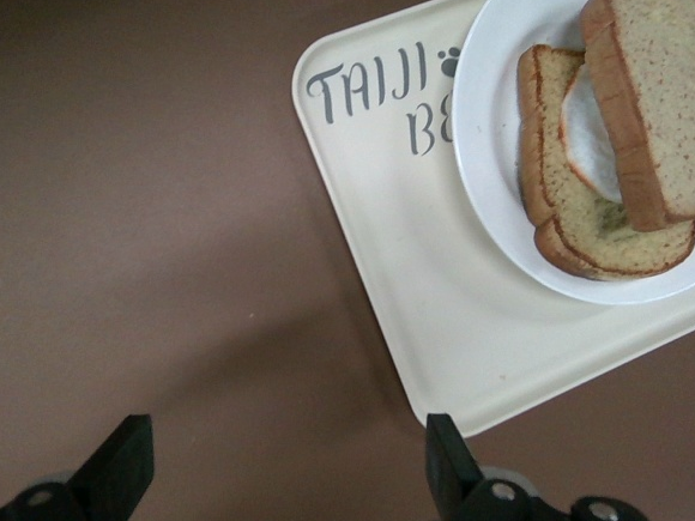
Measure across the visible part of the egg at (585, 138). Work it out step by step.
True size ~ 6.9 cm
Edge pixels: (570, 88), (604, 198)
Apparent size = sqrt((604 - 570)**2 + (198 - 88)**2) = 115 px
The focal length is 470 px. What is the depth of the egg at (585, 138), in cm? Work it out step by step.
Depth = focal length * true size / apparent size = 470 * 6.9 / 115 = 28.2 cm
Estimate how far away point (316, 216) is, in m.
0.29
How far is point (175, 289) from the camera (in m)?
0.28
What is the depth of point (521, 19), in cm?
27.7
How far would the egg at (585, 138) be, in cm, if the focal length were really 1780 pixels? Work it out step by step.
Depth = focal length * true size / apparent size = 1780 * 6.9 / 115 = 106.8 cm
